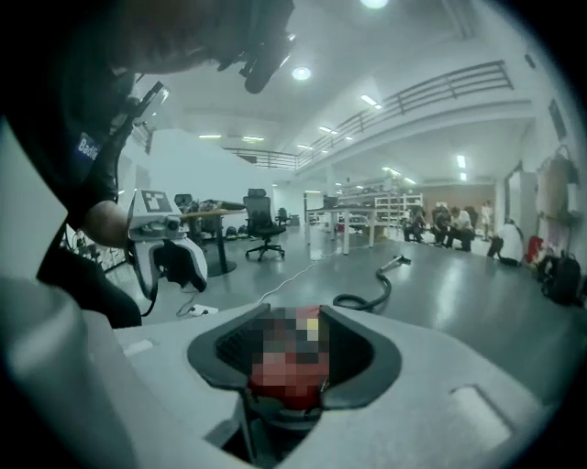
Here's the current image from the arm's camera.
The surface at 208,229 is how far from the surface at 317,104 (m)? Approx. 5.29 m.
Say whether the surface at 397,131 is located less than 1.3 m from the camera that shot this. No.
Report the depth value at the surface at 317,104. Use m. Approx. 3.66 m.
